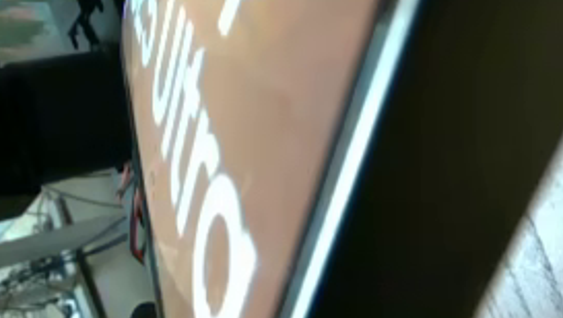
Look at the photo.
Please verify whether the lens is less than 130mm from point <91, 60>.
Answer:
no
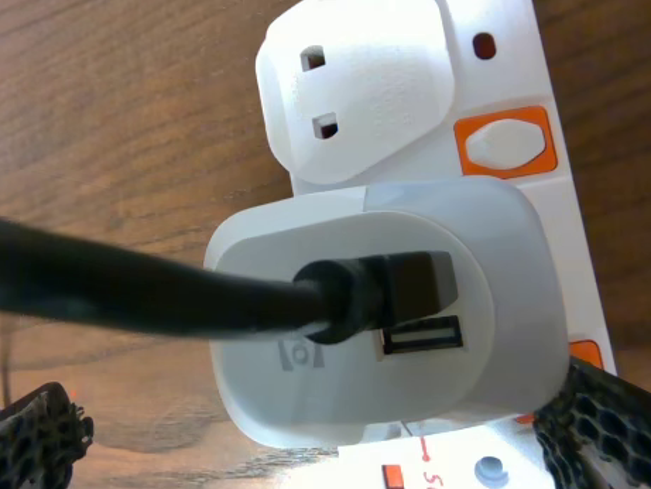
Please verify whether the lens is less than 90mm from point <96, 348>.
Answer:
no
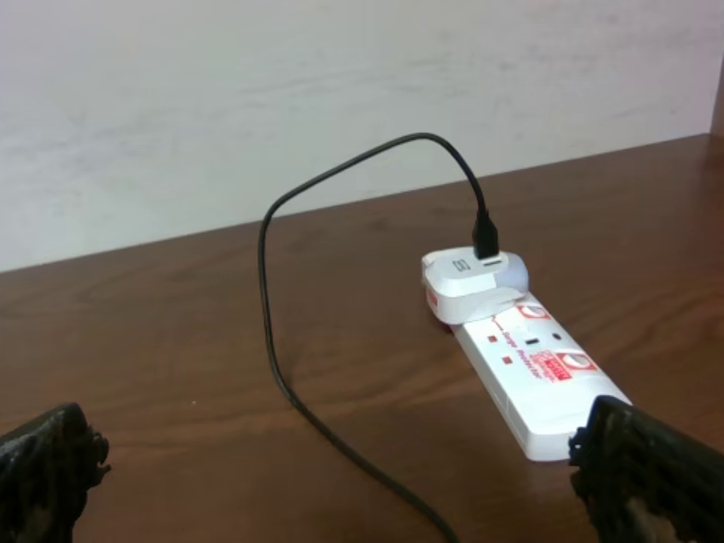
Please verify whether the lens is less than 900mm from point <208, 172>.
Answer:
yes
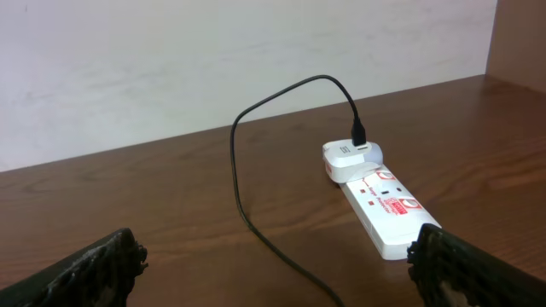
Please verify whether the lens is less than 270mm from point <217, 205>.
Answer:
no
